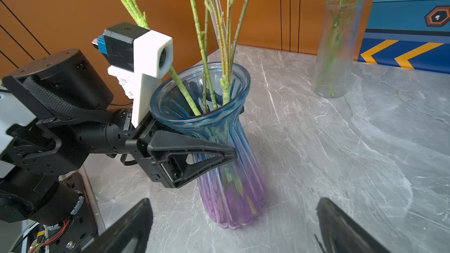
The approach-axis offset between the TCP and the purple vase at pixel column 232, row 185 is 9.3 cm.
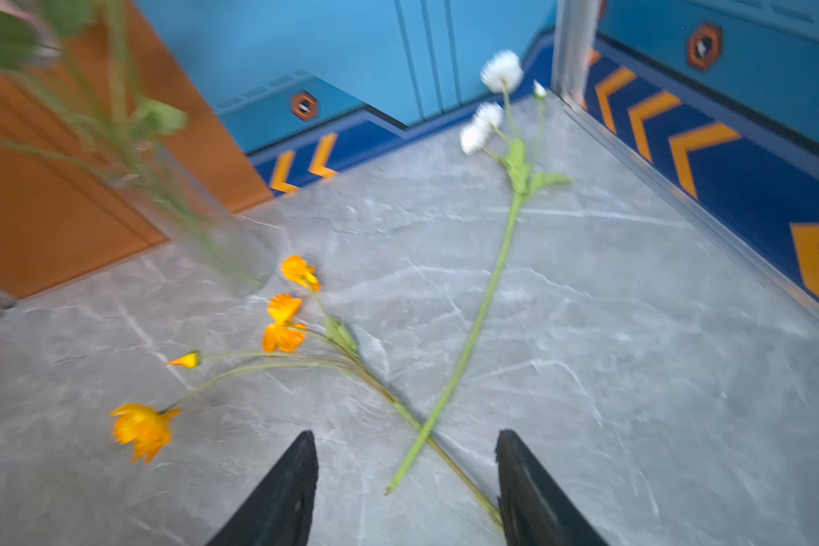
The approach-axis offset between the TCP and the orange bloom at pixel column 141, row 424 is 11.7 cm.
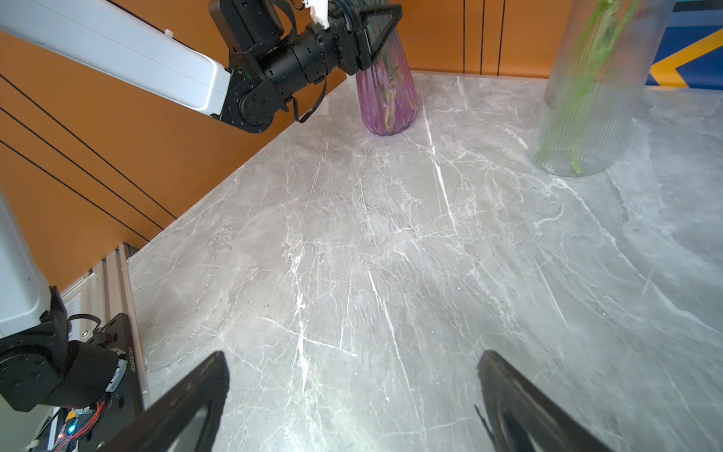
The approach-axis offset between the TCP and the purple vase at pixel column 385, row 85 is 39.4 cm.
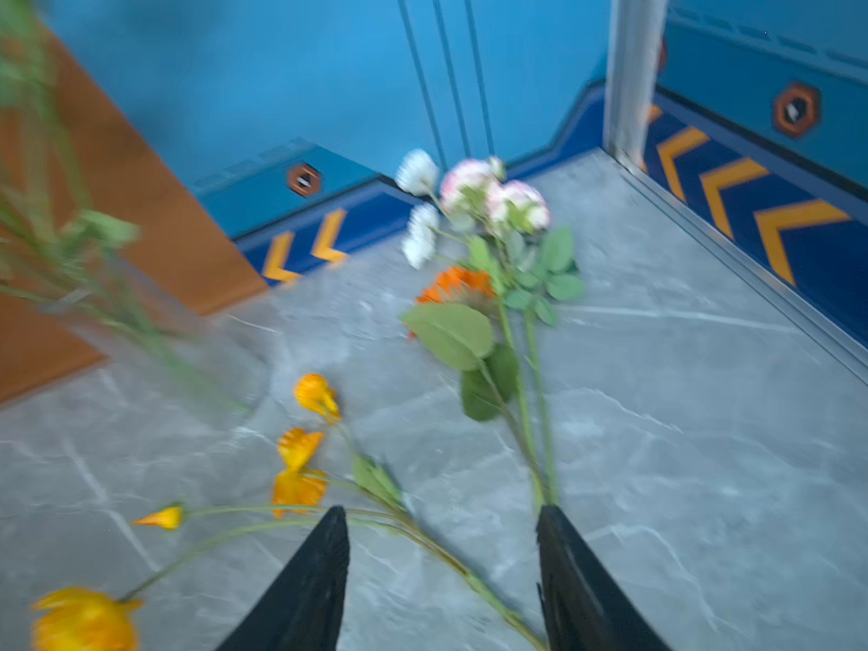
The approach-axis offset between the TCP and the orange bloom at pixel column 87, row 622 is 4.5 cm.
